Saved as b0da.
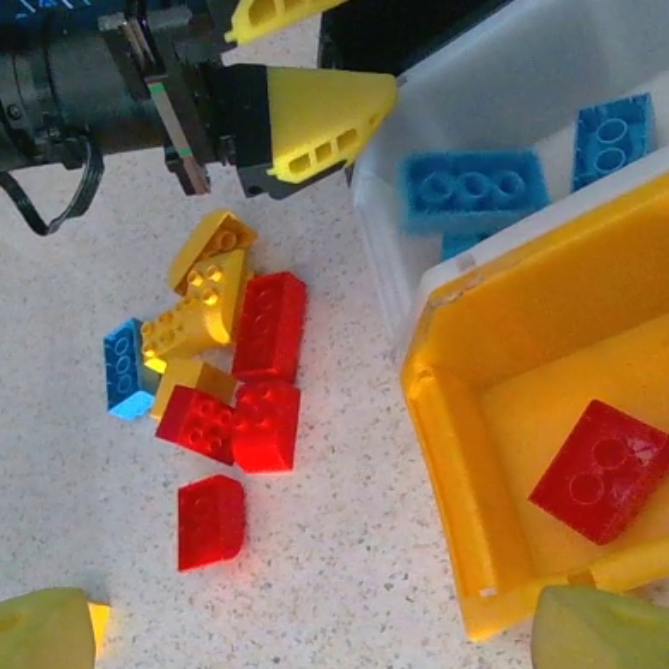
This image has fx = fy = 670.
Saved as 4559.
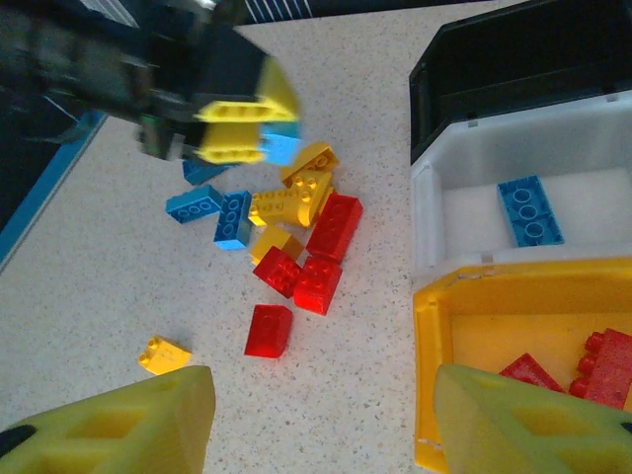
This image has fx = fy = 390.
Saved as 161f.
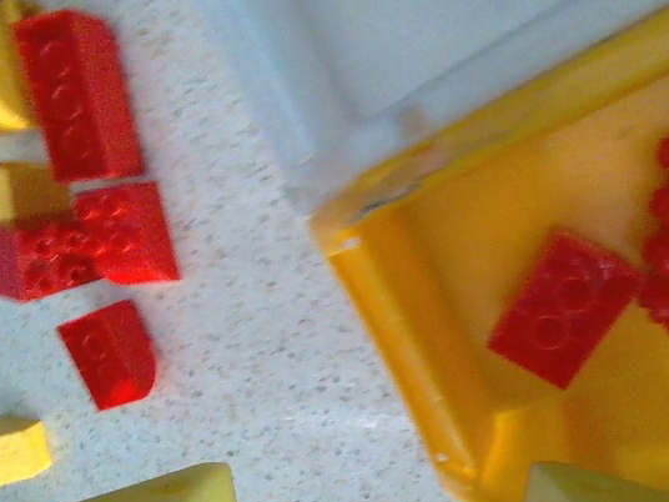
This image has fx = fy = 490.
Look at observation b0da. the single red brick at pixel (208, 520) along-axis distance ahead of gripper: 219mm
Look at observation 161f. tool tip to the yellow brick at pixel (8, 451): 291mm
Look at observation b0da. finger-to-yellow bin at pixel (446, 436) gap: 190mm
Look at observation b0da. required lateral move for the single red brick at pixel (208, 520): left
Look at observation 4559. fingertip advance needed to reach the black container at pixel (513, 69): 346mm
